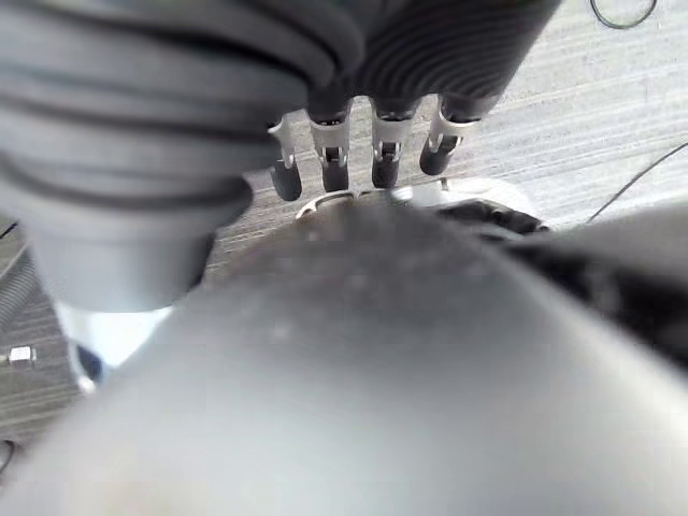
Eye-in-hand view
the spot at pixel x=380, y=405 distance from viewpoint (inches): 2.1
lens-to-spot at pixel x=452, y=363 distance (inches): 2.5
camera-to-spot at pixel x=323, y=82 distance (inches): 2.4
